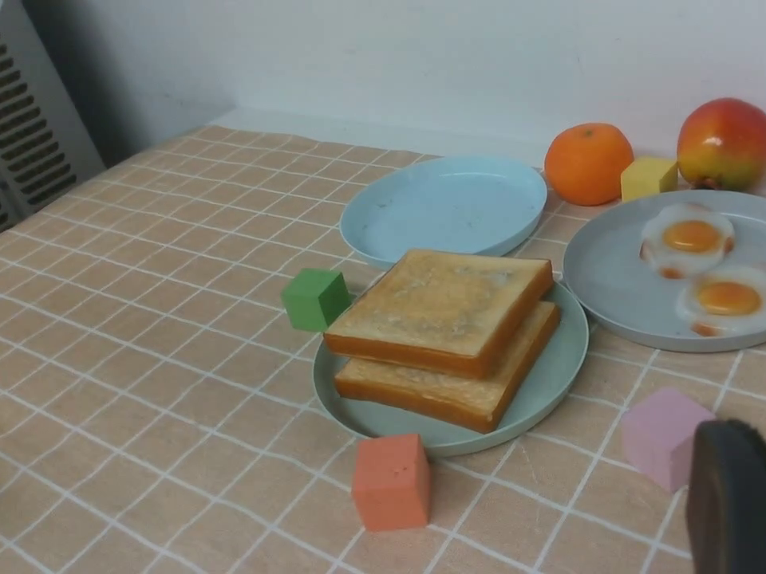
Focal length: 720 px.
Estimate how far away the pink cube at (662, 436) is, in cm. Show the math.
Real size ≈ 4.7 cm
Edges: (641, 470), (688, 398)
Apparent size = √((688 − 641)² + (470 − 398)²) = 86 px
Distance from the camera = focal length × real size ÷ apparent size = 720 × 4.7 ÷ 86 = 39.3 cm
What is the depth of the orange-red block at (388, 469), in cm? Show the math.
Real size ≈ 4.9 cm
Edges: (386, 437), (394, 530)
Apparent size = √((394 − 386)² + (530 − 437)²) = 93 px
Distance from the camera = focal length × real size ÷ apparent size = 720 × 4.9 ÷ 93 = 37.9 cm
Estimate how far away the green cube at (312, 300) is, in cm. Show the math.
Real size ≈ 5.4 cm
Edges: (291, 323), (340, 272)
Apparent size = √((340 − 291)² + (323 − 272)²) = 71 px
Distance from the camera = focal length × real size ÷ apparent size = 720 × 5.4 ÷ 71 = 54.8 cm
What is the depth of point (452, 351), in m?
0.429
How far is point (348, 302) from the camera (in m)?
0.564
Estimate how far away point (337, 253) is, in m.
0.641
